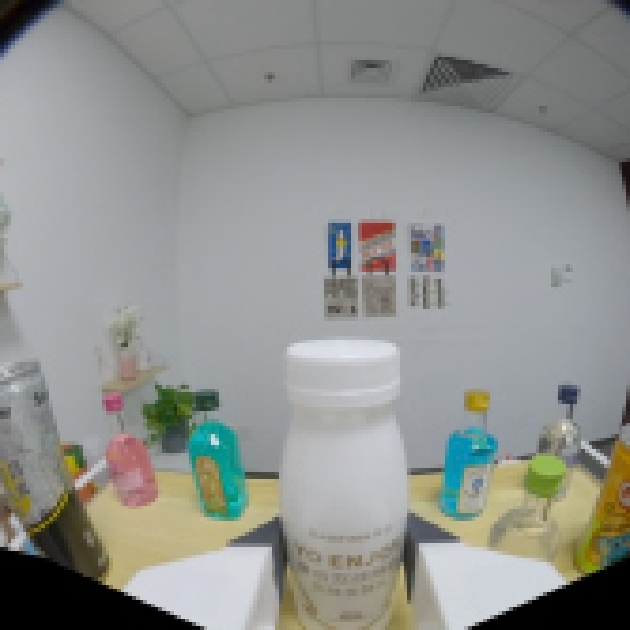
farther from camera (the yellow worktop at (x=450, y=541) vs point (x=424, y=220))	point (x=424, y=220)
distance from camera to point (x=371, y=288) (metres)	1.90
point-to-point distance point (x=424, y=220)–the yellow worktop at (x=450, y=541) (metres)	1.97
